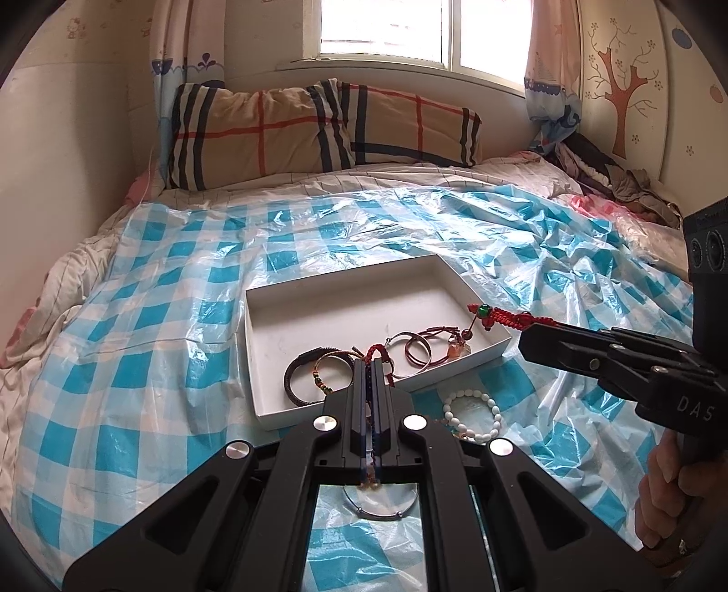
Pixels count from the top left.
Prompt: Give the depth of the bed seen at <410, 175> relative to the camera. Answer in inches. Tell me briefly.
Response: It's roughly 32.1 inches from the lens.

Prompt: Could you tell me how far apart the plastic sheet seen at <136, 329> and point <482, 364> really are (inches)? Tell me briefly.
Response: Around 18.7 inches.

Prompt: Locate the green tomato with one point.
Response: I don't see the green tomato anywhere in the frame.

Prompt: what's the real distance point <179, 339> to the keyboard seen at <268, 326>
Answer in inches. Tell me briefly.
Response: I don't see a keyboard.

Prompt: Give the depth of point <266, 128> relative to the camera. Answer in inches. Tell me briefly.
Response: The depth is 29.3 inches.

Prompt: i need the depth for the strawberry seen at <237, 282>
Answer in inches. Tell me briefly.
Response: No strawberry in view, so I can't say.

